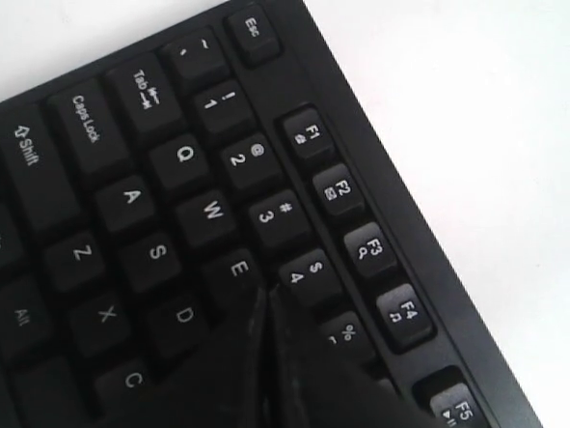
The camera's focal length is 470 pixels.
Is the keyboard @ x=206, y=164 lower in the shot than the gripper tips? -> No.
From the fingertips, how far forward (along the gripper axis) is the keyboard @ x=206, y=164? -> Estimated 3.5cm.
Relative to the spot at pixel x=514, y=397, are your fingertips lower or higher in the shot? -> In the shot, the fingertips appear higher than the spot at pixel x=514, y=397.
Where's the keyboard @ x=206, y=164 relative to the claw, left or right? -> left
